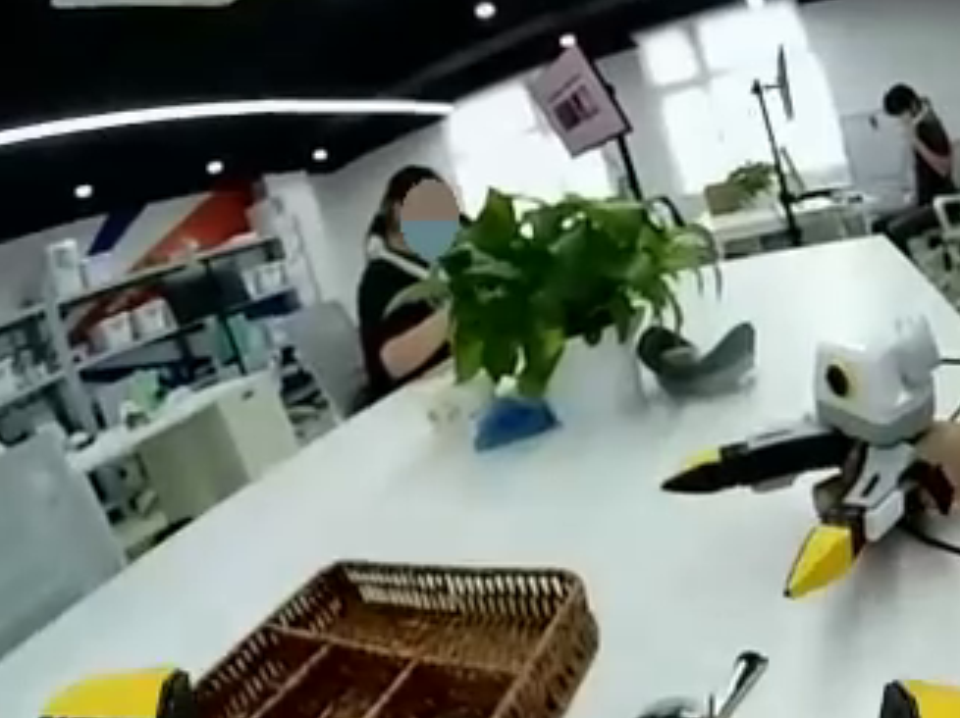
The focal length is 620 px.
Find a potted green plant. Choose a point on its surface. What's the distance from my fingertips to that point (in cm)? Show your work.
Where the fingertips would meet: at (529, 623), depth ≈ 12.4 cm
Potted green plant: at (552, 289), depth ≈ 70.6 cm
Forward = object depth - fingertip depth = 70.6 - 12.4 = 58.2 cm
Right of the fingertips ≈ 1.4 cm
Down from the fingertips ≈ -15.8 cm
Total distance = sqrt(forward^2 + right^2 + down^2) = sqrt(58.2^2 + 1.4^2 + (-15.8)^2) = 60.3 cm
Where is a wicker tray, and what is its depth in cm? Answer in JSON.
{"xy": [328, 707], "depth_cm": 38.1}
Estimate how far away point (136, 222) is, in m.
4.144
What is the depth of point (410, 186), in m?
1.669
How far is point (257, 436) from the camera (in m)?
2.808
